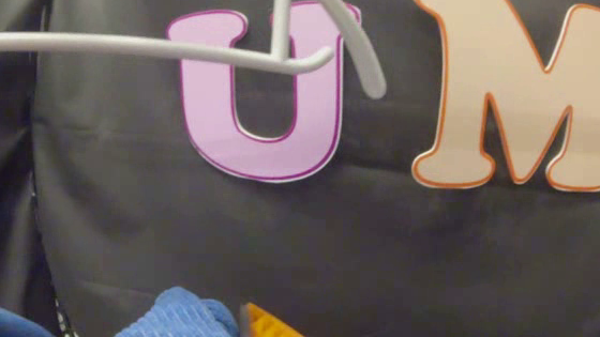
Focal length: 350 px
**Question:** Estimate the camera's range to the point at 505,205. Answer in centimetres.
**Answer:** 39.6 cm

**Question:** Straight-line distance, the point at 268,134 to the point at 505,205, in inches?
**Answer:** 13.7 in

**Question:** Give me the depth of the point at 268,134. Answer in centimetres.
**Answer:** 47.2 cm

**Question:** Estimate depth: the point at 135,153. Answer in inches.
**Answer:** 20.1 in

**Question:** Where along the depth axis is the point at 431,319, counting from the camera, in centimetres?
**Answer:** 42.8 cm

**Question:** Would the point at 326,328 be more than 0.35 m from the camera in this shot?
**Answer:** yes

